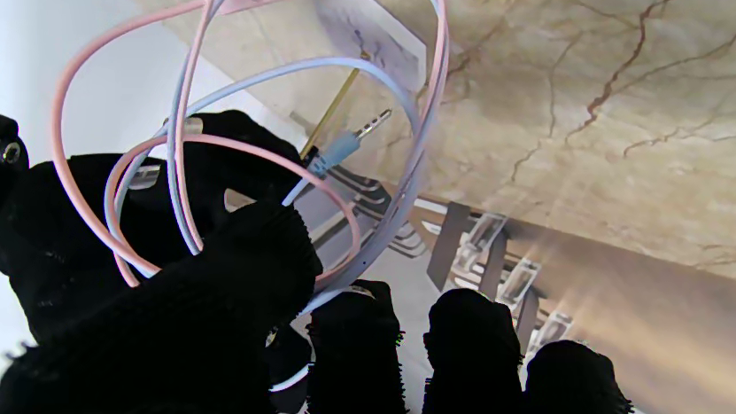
<question>Distance of point [567, 236] from the lens, in cm? Roughly is fine. Don't use digits.</question>
<answer>fifty-four centimetres</answer>
<question>What distance separates point [713, 302] from the camera, in cm? Roughly is fine. Don't use digits.</question>
<answer>forty-two centimetres</answer>
<question>Which one is farther, camera-wise: point [617, 270] or point [616, 82]?</question>
<answer>point [617, 270]</answer>
